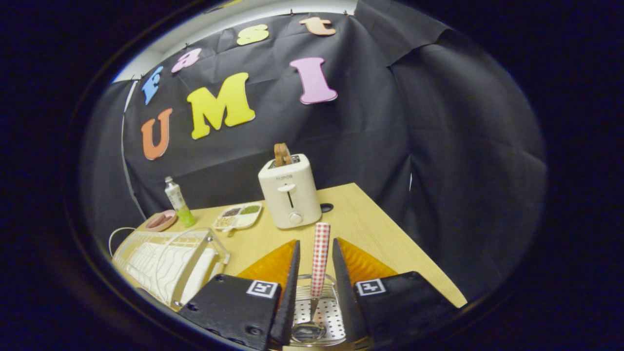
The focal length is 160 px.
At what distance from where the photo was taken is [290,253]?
118 millimetres

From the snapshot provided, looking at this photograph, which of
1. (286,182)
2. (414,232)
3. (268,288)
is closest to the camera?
(268,288)

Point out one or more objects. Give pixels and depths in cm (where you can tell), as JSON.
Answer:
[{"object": "cream toaster", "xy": [289, 192], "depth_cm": 32.3}, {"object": "white dish rack", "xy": [166, 265]}, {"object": "small pink dish", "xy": [161, 220]}, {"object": "wire basket", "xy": [325, 312]}, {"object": "table", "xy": [385, 239], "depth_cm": 26.7}, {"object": "spoon", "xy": [319, 263]}]

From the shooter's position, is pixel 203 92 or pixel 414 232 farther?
pixel 414 232

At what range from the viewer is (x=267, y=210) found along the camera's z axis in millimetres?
492

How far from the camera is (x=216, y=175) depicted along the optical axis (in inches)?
24.36

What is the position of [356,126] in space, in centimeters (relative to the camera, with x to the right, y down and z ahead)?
(16.8, -25.6, 62.2)

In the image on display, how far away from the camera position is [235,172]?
62.7cm

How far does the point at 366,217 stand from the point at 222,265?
0.367 metres

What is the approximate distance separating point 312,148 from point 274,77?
16.41 inches

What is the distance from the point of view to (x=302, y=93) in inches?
22.07

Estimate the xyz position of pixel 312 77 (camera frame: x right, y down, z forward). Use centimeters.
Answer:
(-1.7, -50.0, 53.7)

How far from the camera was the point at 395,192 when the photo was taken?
0.734 metres

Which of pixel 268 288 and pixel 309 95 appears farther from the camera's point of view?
pixel 309 95

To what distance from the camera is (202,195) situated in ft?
2.079

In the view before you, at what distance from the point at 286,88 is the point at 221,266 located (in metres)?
0.729

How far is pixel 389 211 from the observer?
769 millimetres

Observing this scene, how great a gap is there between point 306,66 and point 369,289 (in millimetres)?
787
